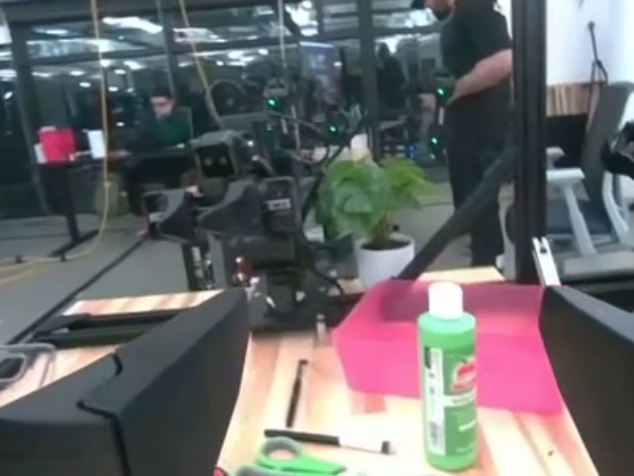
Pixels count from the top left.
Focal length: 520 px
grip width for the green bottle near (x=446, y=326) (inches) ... 1.8
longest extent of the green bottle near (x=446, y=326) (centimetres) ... 16.9
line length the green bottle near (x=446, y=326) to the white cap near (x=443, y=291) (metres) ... 0.029
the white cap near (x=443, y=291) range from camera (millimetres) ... 439
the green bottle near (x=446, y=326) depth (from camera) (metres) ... 0.434
